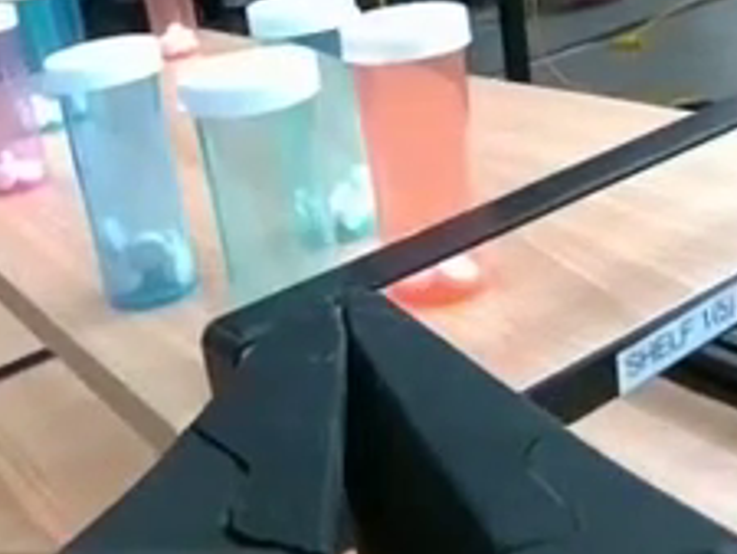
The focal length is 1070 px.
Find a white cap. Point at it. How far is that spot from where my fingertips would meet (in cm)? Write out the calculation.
Where the fingertips would meet: at (353, 330), depth ≈ 10.9 cm
White cap: at (247, 83), depth ≈ 19.3 cm
Ahead = object depth - fingertip depth = 19.3 - 10.9 = 8.4 cm
Right of the fingertips ≈ -1.1 cm
Down from the fingertips ≈ -3.0 cm
Straight-line distance = √(ahead² + right² + down²) = √(8.4² + (-1.1)² + (-3.0)²) = 9.0 cm
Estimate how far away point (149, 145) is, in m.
0.245
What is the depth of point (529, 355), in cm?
20.4
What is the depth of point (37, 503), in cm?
44.2
